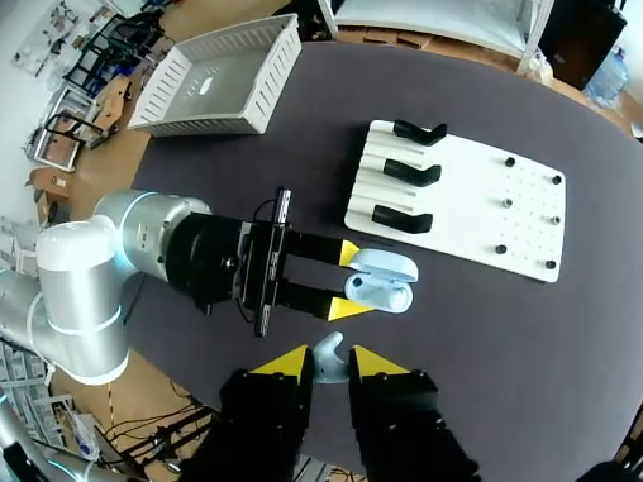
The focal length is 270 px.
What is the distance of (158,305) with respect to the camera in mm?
408

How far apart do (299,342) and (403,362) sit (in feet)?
0.45

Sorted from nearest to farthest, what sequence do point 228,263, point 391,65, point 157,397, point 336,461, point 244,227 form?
point 228,263
point 244,227
point 336,461
point 391,65
point 157,397

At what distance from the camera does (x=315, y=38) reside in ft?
4.33

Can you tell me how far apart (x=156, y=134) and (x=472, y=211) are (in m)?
0.61

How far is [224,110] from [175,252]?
377 mm

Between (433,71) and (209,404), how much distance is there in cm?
65.5

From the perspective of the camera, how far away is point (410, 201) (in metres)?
0.31

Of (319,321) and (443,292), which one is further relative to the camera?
(319,321)

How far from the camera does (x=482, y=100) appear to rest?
31.2 centimetres

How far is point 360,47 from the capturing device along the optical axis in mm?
386

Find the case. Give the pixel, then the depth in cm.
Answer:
(382, 278), 18.6 cm

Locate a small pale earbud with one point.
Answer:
[329,353]

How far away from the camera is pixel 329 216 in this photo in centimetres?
34.7

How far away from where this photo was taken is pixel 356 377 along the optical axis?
0.08 meters

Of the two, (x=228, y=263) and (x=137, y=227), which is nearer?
(x=228, y=263)

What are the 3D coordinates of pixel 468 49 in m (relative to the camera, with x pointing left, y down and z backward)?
(-0.821, -1.128, -1.076)

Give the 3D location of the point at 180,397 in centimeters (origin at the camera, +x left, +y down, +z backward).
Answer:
(86.7, 92.3, -124.0)

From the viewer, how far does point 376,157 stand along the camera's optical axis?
33.3 cm
